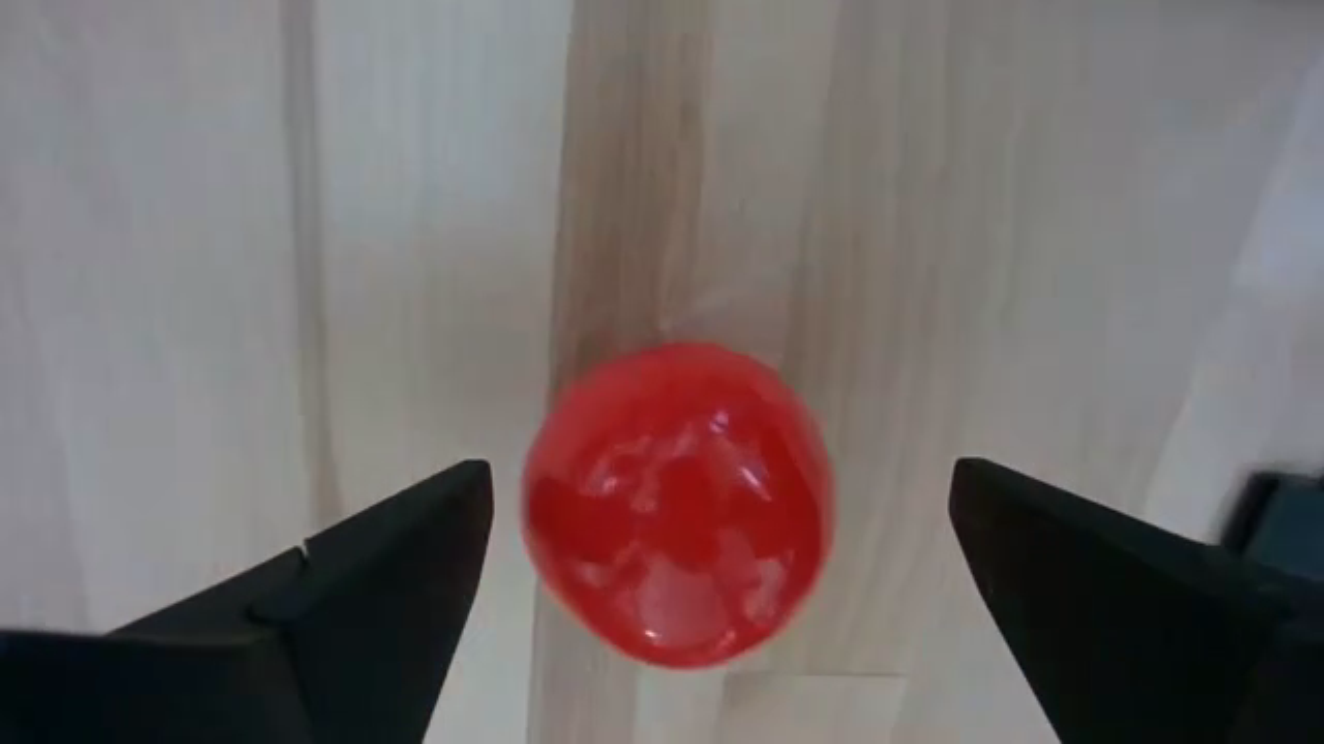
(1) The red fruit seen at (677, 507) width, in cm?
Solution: 4.8 centimetres
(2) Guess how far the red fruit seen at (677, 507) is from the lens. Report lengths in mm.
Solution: 94 millimetres
